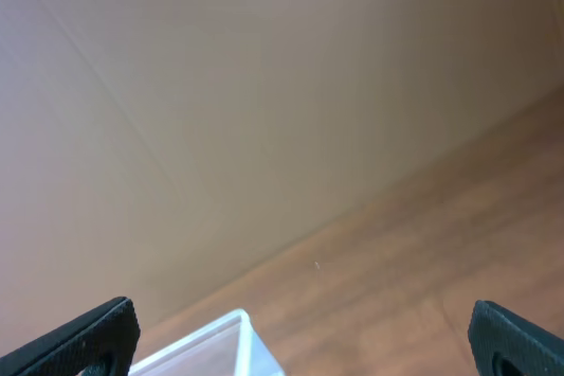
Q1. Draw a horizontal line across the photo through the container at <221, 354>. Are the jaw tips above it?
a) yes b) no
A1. a)

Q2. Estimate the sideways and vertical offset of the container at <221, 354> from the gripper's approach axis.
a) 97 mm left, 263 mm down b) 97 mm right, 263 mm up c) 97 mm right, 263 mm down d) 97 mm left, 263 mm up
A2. a)

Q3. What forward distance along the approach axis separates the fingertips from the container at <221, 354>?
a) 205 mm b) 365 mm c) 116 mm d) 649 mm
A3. a)

